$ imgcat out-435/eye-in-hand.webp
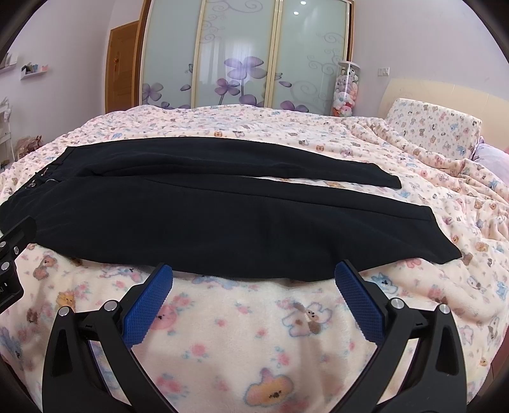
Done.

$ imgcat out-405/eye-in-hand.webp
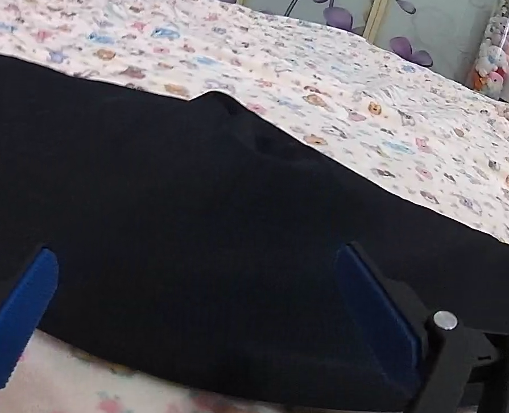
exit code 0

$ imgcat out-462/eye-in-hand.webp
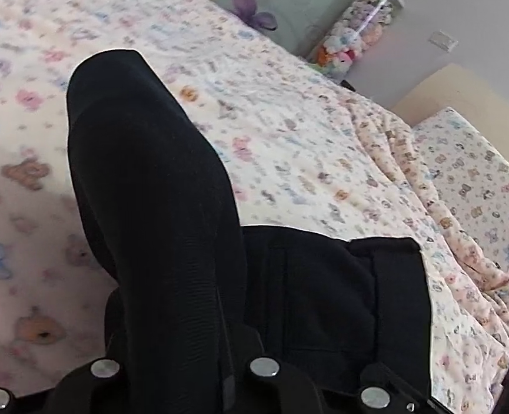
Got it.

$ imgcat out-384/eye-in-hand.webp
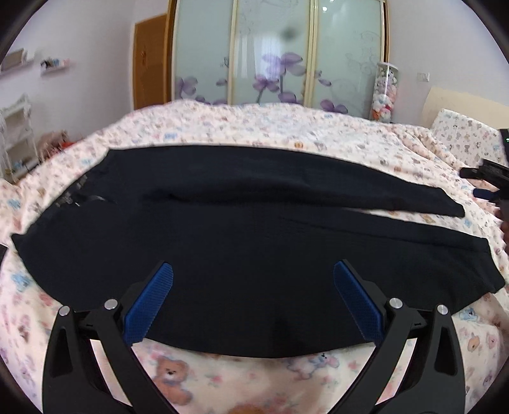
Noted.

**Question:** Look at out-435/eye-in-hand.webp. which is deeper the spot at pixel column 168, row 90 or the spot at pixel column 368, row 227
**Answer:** the spot at pixel column 168, row 90

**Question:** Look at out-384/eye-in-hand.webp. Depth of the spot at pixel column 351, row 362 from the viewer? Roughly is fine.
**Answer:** Roughly 4 in.

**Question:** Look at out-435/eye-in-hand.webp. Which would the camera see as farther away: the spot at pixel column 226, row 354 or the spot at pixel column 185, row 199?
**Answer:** The spot at pixel column 185, row 199 is the more distant one.

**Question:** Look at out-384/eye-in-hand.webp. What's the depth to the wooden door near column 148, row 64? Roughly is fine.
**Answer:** About 79 in from the camera.

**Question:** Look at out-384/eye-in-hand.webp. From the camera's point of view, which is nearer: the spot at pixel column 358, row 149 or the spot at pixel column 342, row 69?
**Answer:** Going with the spot at pixel column 358, row 149.

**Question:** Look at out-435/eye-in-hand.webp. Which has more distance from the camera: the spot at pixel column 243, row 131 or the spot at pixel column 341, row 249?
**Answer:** The spot at pixel column 243, row 131 lies farther out.

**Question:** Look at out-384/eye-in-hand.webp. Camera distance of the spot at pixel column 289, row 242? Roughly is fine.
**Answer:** Its depth is about 8 in.

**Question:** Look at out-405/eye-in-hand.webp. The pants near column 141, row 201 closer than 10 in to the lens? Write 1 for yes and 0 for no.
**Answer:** 1

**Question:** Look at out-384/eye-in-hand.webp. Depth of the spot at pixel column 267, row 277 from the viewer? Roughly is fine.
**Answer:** Maybe 7 in.

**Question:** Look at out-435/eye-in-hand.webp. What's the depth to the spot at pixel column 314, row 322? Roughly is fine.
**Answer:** 5 in, roughly.

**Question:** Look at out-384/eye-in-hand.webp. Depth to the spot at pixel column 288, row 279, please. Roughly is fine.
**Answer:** The depth is 7 in.

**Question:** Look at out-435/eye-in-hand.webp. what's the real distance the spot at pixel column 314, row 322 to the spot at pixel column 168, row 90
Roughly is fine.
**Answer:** About 97 in, straight-line.

